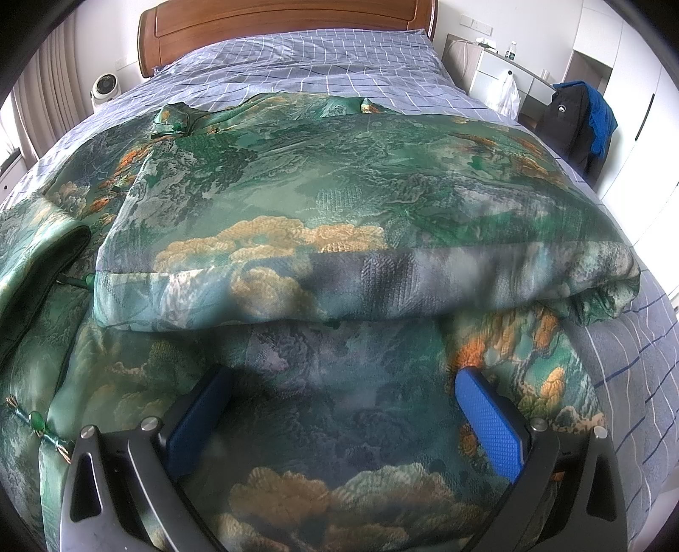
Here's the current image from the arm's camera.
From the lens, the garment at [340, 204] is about 0.10 meters away.
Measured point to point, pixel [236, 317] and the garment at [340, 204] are 0.06 meters apart.
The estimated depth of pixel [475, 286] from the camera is 0.10 meters.
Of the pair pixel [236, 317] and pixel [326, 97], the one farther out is pixel [326, 97].
